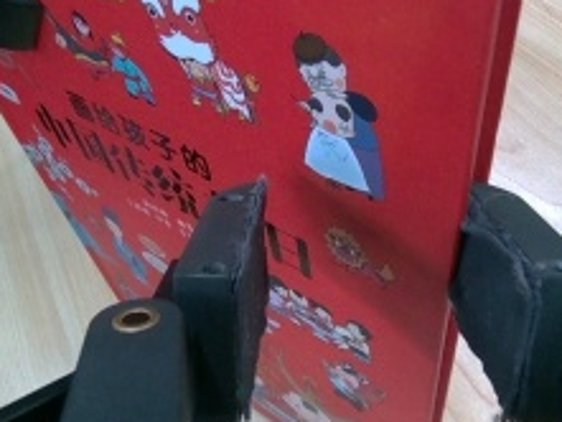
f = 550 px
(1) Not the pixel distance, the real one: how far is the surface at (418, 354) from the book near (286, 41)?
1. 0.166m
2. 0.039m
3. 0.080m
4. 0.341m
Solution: 3.
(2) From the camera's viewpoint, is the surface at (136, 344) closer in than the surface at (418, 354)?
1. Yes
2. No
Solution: 1.
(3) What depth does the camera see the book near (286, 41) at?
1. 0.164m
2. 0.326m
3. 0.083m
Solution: 3.
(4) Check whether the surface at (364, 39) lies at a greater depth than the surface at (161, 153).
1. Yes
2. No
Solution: 2.
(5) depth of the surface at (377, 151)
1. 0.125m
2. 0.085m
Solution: 2.
